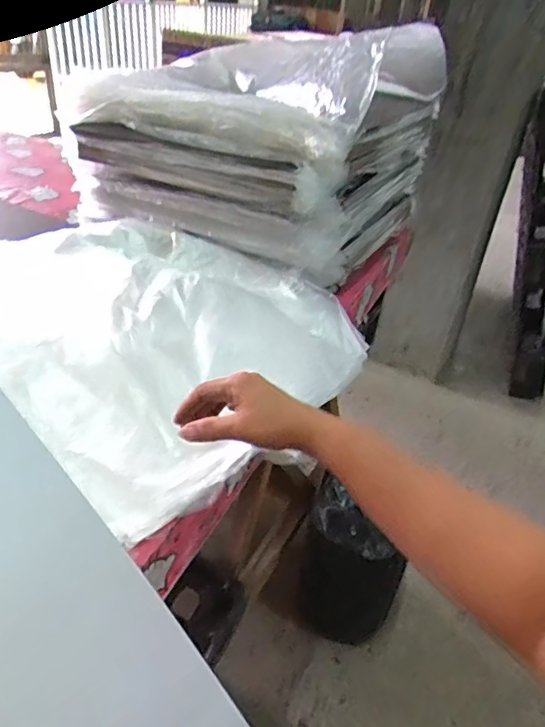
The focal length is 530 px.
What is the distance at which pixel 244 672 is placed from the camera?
130.1 centimetres

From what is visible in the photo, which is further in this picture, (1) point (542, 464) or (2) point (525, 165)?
(2) point (525, 165)

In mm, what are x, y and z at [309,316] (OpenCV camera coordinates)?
(50, -64, 720)

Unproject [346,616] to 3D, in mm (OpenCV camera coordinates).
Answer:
(172, 593, 1243)

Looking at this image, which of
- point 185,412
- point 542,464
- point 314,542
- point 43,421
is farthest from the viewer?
point 542,464

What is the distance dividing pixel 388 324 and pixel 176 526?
66.83 inches

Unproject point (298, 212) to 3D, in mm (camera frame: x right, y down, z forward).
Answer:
(36, -208, 730)

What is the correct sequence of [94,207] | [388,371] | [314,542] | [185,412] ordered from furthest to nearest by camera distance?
1. [388,371]
2. [314,542]
3. [94,207]
4. [185,412]

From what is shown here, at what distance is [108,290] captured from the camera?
2.231 feet

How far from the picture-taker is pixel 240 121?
745mm

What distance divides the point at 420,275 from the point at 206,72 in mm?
1154

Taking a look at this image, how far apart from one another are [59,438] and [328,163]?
0.476 m

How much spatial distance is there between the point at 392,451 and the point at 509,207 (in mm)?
2287

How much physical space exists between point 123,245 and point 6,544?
582mm

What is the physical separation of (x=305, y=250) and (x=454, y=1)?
1.155 meters

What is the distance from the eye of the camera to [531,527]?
359mm

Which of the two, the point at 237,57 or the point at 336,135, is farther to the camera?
the point at 237,57

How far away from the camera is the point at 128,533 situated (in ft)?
1.504

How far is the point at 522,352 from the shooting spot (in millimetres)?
2030

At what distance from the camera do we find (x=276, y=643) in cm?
129.9

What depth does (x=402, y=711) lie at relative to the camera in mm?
1144

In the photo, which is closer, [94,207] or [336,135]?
[336,135]

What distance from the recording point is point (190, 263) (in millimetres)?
815
